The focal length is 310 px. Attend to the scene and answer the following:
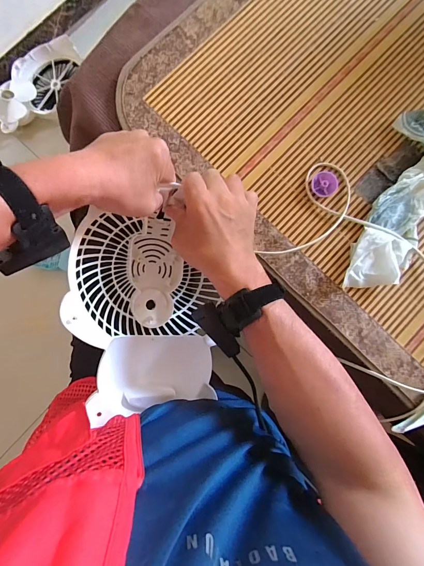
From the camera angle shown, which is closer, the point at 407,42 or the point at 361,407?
the point at 361,407

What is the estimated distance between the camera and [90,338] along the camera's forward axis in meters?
0.36

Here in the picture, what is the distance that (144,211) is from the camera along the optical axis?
334mm

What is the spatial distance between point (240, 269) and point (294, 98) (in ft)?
0.94

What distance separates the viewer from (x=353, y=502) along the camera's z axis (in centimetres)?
25.4

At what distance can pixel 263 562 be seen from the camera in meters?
0.18

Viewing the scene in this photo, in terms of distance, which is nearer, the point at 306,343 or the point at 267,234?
the point at 306,343

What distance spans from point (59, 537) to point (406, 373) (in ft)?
1.37

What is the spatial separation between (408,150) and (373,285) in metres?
0.20

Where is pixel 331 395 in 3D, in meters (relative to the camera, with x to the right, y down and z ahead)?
(0.112, 0.105, 0.290)

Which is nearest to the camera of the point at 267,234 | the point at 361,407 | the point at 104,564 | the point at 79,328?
the point at 104,564

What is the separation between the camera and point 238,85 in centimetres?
45.2

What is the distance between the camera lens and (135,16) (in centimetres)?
45.9

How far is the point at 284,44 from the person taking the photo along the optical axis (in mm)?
460

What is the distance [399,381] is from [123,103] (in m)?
0.53

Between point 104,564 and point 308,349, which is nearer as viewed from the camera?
point 104,564

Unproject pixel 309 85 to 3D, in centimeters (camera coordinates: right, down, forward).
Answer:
(14.2, -28.7, 45.2)

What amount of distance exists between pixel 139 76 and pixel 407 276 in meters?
0.47

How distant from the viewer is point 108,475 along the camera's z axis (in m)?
0.20

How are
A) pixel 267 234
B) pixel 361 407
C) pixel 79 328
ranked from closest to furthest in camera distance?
pixel 361 407 < pixel 79 328 < pixel 267 234

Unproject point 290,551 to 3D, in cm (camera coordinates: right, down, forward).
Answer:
(4.8, 16.5, 19.1)

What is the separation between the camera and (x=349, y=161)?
0.44 m

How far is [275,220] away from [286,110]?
163mm
